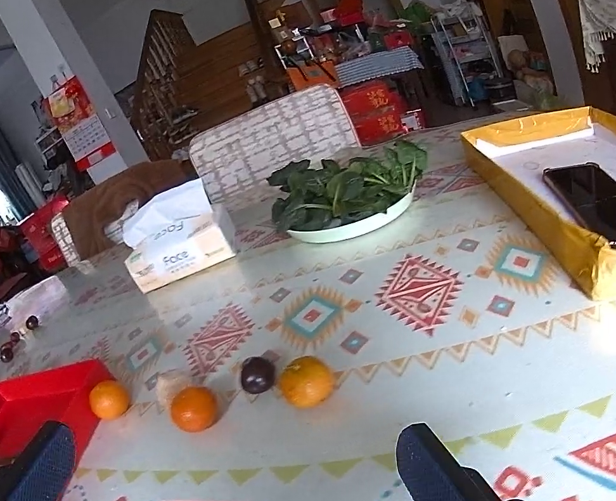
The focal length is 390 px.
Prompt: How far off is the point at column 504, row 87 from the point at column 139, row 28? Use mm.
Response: 4733 mm

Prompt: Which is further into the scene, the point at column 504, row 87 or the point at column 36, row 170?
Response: The point at column 36, row 170

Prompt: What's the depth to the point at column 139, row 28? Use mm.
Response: 4632 mm

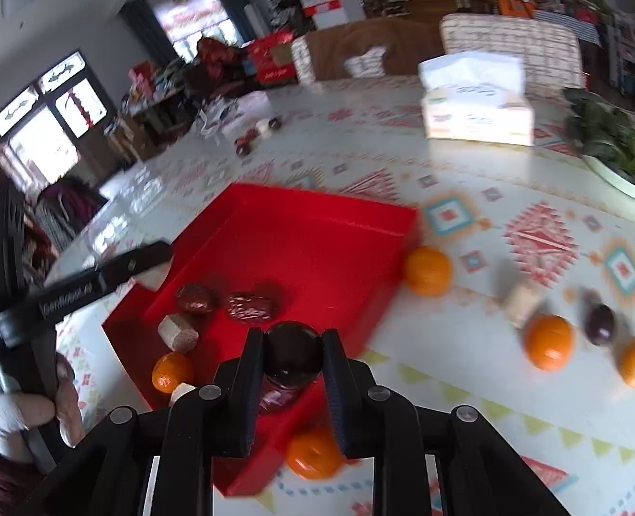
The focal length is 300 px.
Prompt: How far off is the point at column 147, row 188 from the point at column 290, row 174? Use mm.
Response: 402 mm

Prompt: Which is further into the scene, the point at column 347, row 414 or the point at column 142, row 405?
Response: The point at column 142, row 405

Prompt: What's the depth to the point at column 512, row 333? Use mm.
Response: 164 mm

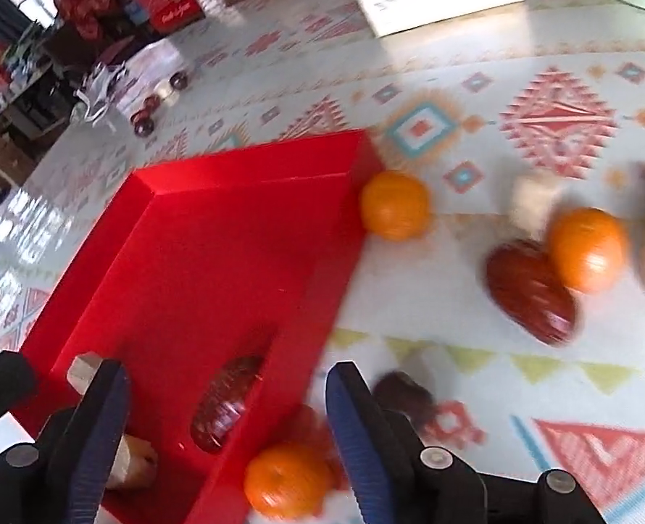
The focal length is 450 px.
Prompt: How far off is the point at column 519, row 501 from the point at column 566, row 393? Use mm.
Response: 95 mm

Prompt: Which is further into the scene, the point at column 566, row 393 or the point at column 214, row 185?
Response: The point at column 214, row 185

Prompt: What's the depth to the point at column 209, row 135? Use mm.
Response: 415 mm

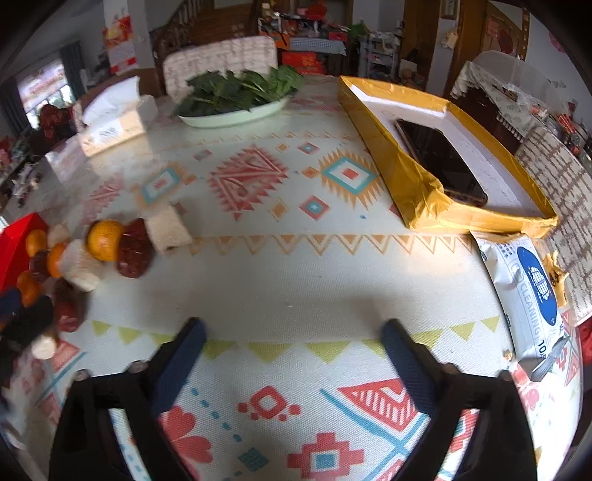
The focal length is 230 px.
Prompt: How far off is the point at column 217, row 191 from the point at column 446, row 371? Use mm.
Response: 195 mm

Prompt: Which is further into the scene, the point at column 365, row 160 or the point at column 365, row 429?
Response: The point at column 365, row 160

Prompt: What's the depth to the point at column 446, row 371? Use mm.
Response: 62 mm

